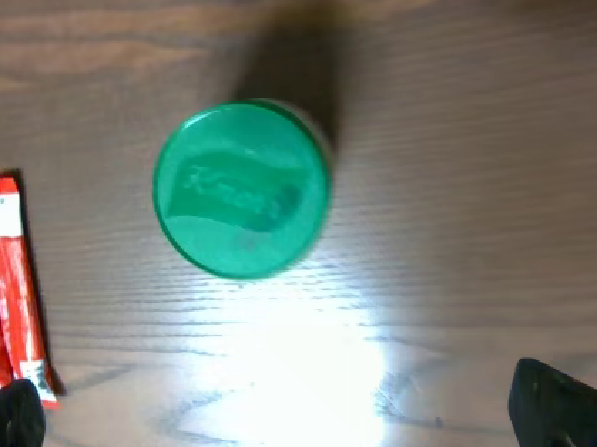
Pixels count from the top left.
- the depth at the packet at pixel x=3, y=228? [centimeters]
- Estimated at 27.4 centimeters.
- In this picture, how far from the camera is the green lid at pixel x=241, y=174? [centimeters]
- Looks like 16.6 centimeters.
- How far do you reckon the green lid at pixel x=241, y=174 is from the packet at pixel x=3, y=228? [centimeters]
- Best guess: 18.3 centimeters.
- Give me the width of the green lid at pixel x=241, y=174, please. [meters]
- Best guess: 0.064 meters.
